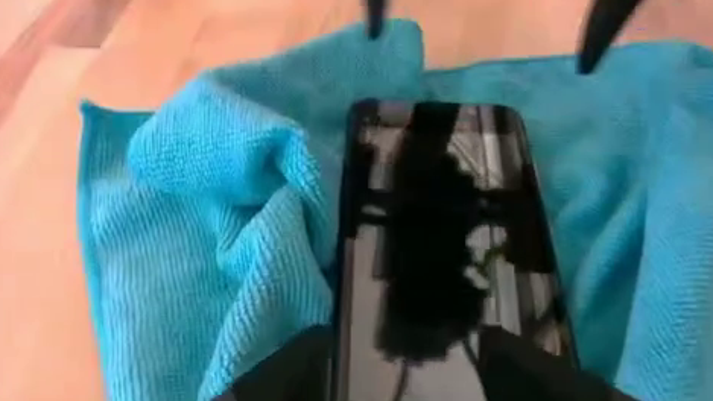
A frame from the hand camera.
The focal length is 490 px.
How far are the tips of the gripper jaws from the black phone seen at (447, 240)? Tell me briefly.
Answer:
Roughly 0.066 m.
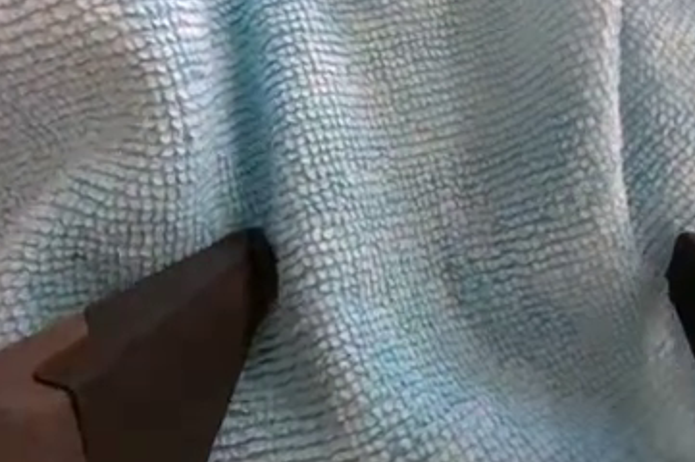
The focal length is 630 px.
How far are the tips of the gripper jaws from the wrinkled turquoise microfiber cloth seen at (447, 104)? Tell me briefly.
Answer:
Roughly 0.030 m.
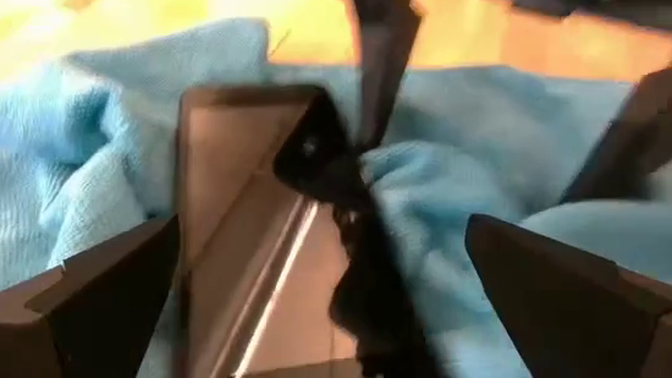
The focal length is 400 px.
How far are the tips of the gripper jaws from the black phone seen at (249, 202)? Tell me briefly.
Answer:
Roughly 0.064 m.
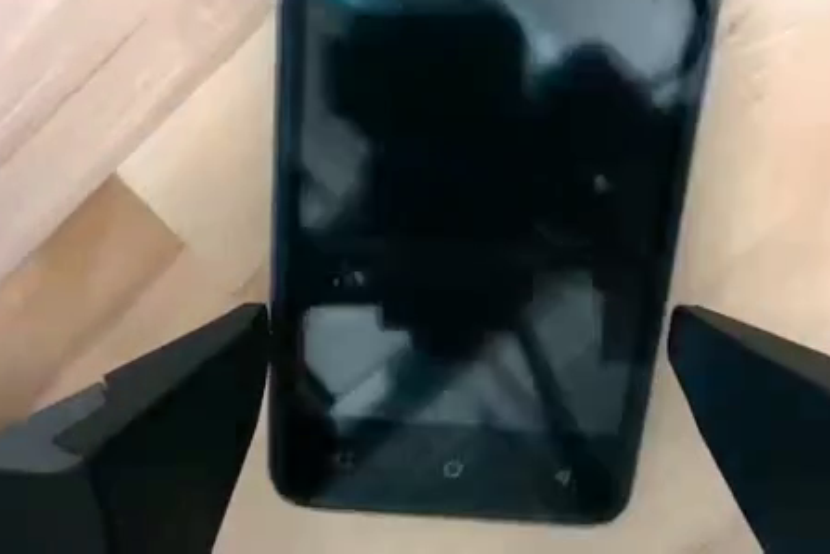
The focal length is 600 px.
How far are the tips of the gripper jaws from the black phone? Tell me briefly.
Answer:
Roughly 0.028 m.
